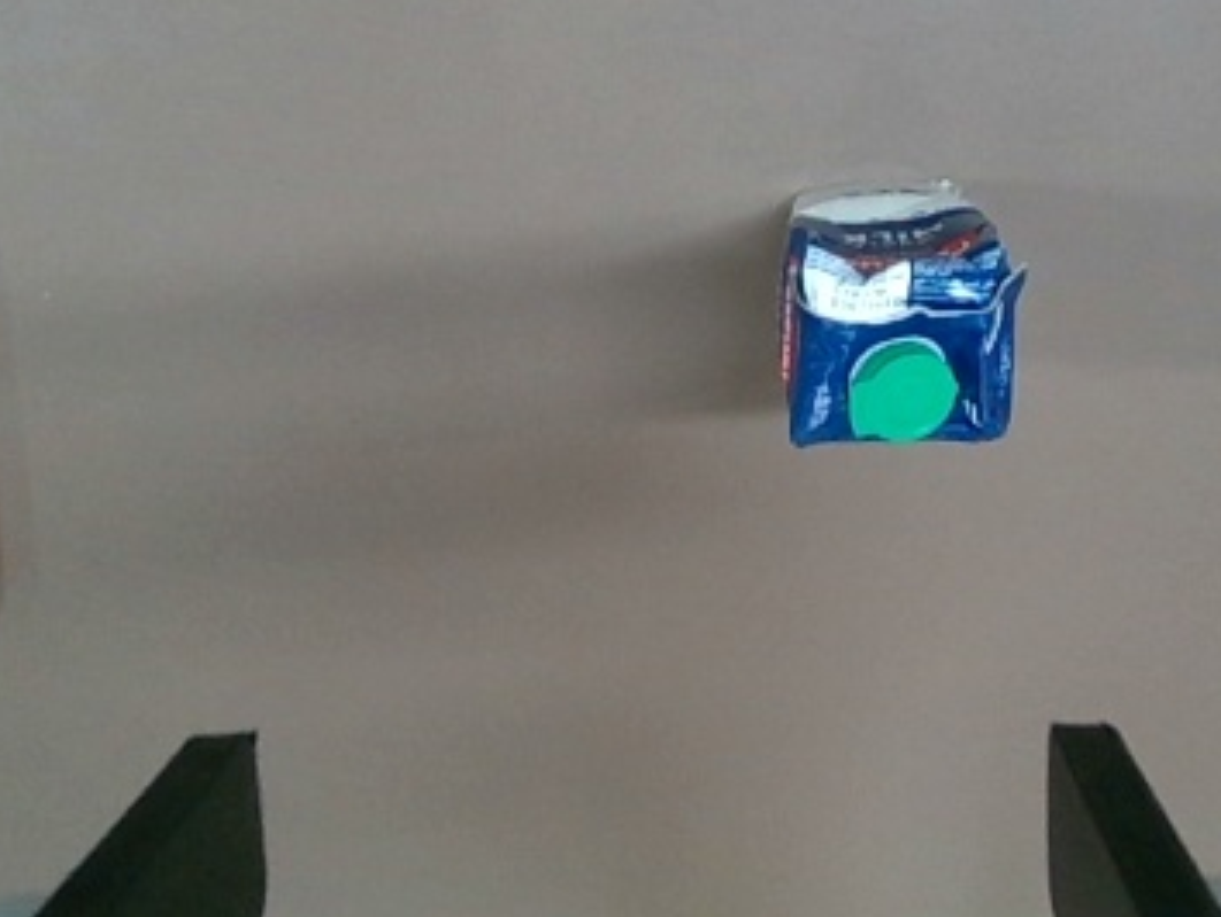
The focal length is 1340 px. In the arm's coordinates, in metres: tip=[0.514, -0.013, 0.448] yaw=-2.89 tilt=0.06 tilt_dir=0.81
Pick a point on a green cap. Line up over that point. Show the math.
Green cap: at (898, 380)
Where the gripper would land: (764, 247)
Error right in the picture ≈ 0.047 m
Error up in the picture ≈ -0.014 m
Picture right, in the arm's axes = (cos(yaw), sin(yaw)) = (cos(-2.89), sin(-2.89)) = (-0.969, -0.249)
Picture up, in the arm's axes = (-sin(yaw), cos(yaw)) = (0.249, -0.969)
Move = error right × picture right + error up × picture up = 0.047 × (-0.969, -0.249) + (-0.014) × (0.249, -0.969) = (-0.049, 0.002) m
New position = tip + move = (0.514, -0.013) + (-0.049, 0.002) = (0.465, -0.011) m
Length of the move = √((-0.049)² + 0.002²) = 0.049 m
Lined up already (within 0.02 m)? 0.049 ≥ 0.02, so no
